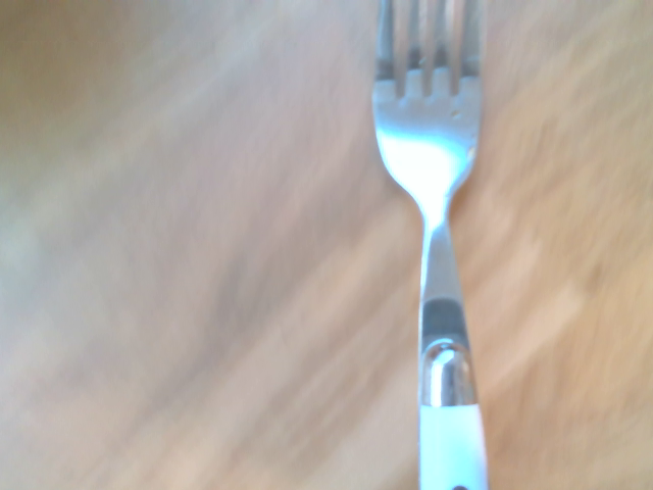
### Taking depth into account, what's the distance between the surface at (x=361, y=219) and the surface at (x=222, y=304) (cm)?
approx. 6.6 cm

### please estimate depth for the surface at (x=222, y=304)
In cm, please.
approx. 25.3 cm

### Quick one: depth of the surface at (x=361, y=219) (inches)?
approx. 9.9 in

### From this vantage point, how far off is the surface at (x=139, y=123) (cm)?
approx. 24.9 cm

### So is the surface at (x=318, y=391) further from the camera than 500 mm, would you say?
no

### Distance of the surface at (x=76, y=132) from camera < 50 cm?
yes

